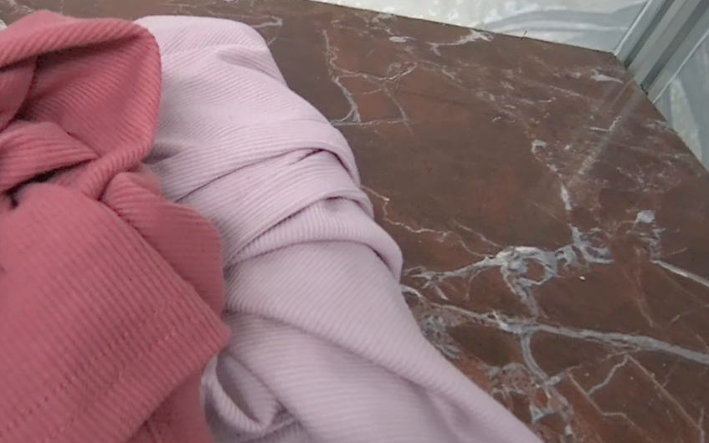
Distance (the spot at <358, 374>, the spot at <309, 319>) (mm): 19
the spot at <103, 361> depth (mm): 109
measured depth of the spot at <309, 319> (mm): 162
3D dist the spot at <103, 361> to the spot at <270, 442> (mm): 66
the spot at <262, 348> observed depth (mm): 158
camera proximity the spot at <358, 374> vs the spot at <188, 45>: spot at <358, 374>
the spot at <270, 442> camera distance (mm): 160
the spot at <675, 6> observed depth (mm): 482
